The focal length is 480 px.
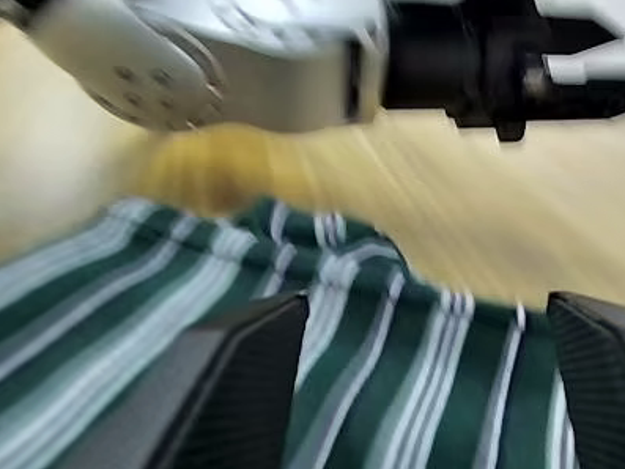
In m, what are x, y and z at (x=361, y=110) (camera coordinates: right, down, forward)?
(0.024, -0.059, 0.231)

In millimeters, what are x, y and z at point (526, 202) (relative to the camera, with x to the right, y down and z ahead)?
(164, -25, 351)

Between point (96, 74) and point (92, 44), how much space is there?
0.013 metres

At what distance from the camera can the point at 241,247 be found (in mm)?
238

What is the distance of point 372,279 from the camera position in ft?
0.735

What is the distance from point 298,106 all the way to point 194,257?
0.085m

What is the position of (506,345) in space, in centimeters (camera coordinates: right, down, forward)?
(8.5, 4.9, 19.9)

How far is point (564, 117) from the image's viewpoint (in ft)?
0.780

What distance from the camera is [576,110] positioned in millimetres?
234

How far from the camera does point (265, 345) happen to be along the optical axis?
0.080 m

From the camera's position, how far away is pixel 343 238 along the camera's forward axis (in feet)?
0.805

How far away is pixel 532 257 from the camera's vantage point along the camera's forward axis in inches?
11.26

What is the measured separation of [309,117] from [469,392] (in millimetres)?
139

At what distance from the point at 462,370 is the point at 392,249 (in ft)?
0.258

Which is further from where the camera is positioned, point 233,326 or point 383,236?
point 383,236

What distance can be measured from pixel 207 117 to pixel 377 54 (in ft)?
0.266

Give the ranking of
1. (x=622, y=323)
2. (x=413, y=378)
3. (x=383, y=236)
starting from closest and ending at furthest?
(x=622, y=323)
(x=413, y=378)
(x=383, y=236)

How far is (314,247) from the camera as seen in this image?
0.243 meters

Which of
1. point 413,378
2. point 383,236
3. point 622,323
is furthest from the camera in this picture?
point 383,236

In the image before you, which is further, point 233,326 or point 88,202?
point 88,202

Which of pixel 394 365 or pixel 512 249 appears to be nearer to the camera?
pixel 394 365

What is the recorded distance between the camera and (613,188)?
0.407 m
